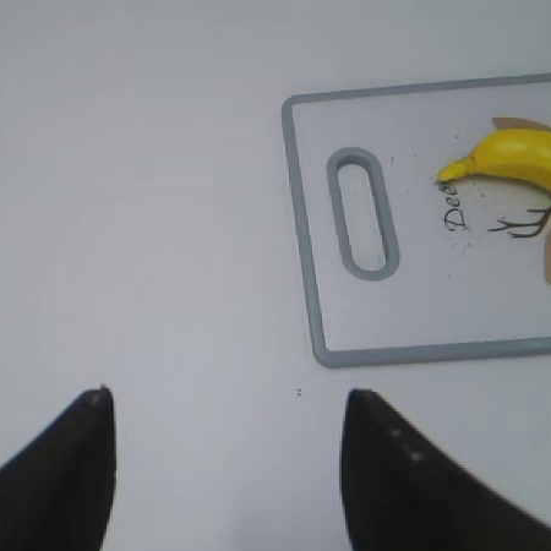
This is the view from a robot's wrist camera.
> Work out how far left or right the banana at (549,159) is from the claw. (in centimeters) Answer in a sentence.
Lining my fingers up with the banana at (549,159) takes a sideways move of 22.0 cm to the right.
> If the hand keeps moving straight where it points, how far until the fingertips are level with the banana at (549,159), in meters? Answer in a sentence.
In the pointing direction, the distance still to close between the jaws and the banana at (549,159) is 0.310 m.
